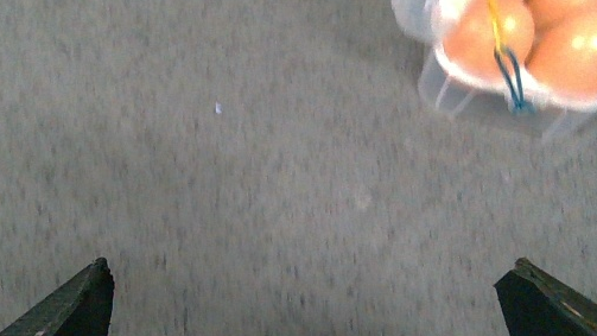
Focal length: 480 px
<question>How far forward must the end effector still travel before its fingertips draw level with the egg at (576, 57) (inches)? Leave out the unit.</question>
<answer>6.0</answer>
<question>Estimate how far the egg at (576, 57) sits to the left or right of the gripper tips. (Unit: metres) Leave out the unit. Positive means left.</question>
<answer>-0.147</answer>
